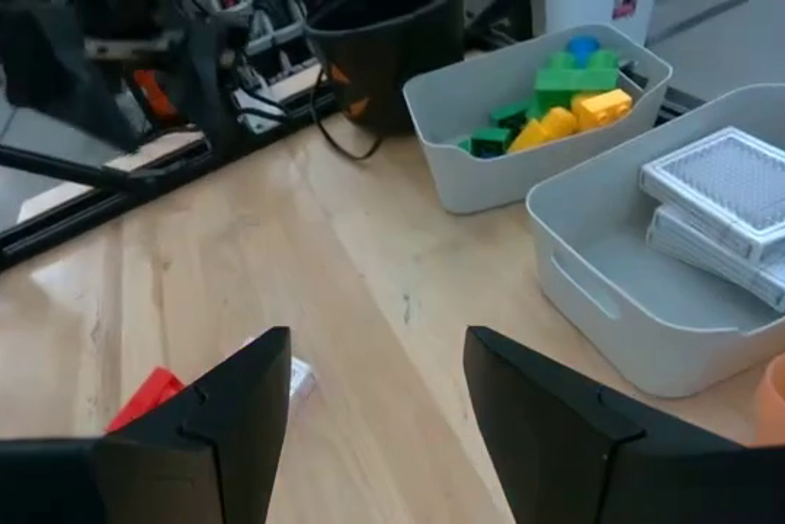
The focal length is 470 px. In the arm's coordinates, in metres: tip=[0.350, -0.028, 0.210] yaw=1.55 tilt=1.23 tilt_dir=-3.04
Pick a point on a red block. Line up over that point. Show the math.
Red block: at (160, 380)
Where the gripper would land: below the picture
Gap right in the picture ≈ -0.208 m
Gap up in the picture ≈ 0.144 m
Picture right, in the arm's axes = (cos(yaw), sin(yaw)) = (cos(1.55), sin(1.55)) = (0.021, 1.000)
Picture up, in the arm's axes = (-sin(yaw), cos(yaw)) = (-1.000, 0.021)
Move = gap right × picture right + gap up × picture up = -0.208 × (0.021, 1.000) + 0.144 × (-1.000, 0.021) = (-0.148, -0.205) m
Target = tip + move = (0.350, -0.028) + (-0.148, -0.205) = (0.202, -0.233) m
Length of the move = √((-0.148)² + (-0.205)²) = 0.253 m
Already lined up (within 0.02 m)? 0.253 ≥ 0.02, so no
